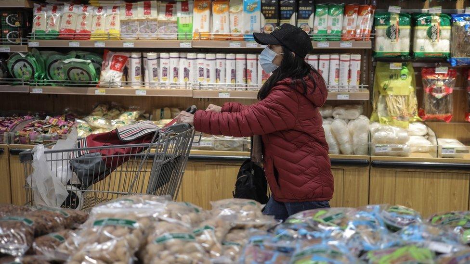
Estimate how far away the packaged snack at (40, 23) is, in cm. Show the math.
Edges: (40, 4), (38, 38)
Actual size ~ 31.0 cm
Apparent size = sqrt((40 - 38)**2 + (38 - 4)**2) = 34 px
Focal length ~ 500 px
Distance = focal length * actual size / apparent size = 500 * 31.0 / 34 = 455.9 cm
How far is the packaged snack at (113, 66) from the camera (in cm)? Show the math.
Edges: (116, 52), (109, 87)
Actual size ~ 31.8 cm
Apparent size = sqrt((116 - 109)**2 + (87 - 52)**2) = 36 px
Distance = focal length * actual size / apparent size = 500 * 31.8 / 36 = 441.7 cm
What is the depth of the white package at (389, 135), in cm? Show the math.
Edges: (370, 134), (408, 134)
Actual size ~ 29.5 cm
Apparent size = 408 - 370 = 38 px
Distance = focal length * actual size / apparent size = 500 * 29.5 / 38 = 388.2 cm
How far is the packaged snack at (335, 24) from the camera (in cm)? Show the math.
Edges: (336, 3), (333, 40)
Actual size ~ 30.6 cm
Apparent size = sqrt((336 - 333)**2 + (40 - 3)**2) = 37 px
Distance = focal length * actual size / apparent size = 500 * 30.6 / 37 = 413.5 cm
